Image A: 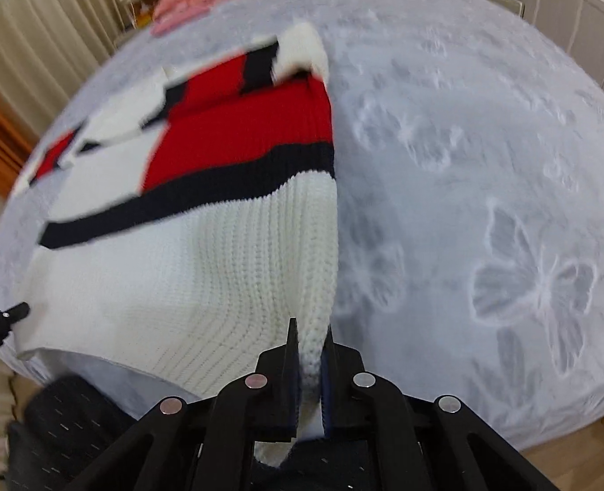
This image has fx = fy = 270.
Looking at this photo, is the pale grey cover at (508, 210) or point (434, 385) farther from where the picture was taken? The pale grey cover at (508, 210), I'd say.
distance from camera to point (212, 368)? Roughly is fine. Somewhere near 14 centimetres.
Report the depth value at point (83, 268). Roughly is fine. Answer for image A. Around 21 centimetres.
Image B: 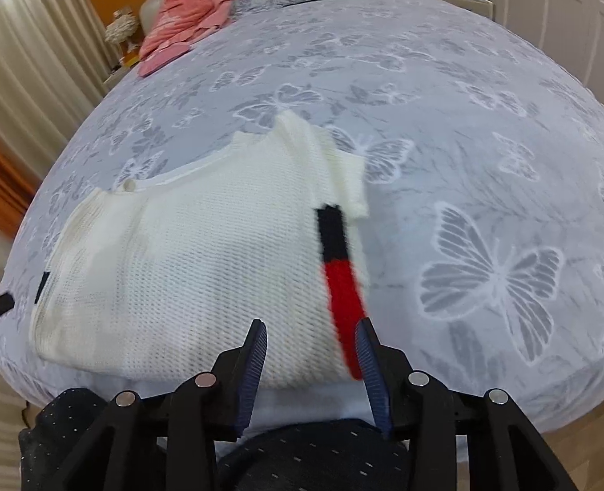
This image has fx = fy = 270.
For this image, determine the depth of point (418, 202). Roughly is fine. 24 centimetres, roughly.
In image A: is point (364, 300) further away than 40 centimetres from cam Nope.
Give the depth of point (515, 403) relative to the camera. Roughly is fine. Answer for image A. I'd estimate 13 centimetres.
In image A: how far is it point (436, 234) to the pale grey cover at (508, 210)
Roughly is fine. I'd say 8 centimetres.
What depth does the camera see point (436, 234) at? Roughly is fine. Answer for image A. The depth is 20 centimetres.
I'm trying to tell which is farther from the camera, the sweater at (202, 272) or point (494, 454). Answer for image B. The sweater at (202, 272) is further.
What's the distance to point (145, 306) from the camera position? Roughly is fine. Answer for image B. Close to 21 centimetres.
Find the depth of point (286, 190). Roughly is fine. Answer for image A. I'd say 17 centimetres.
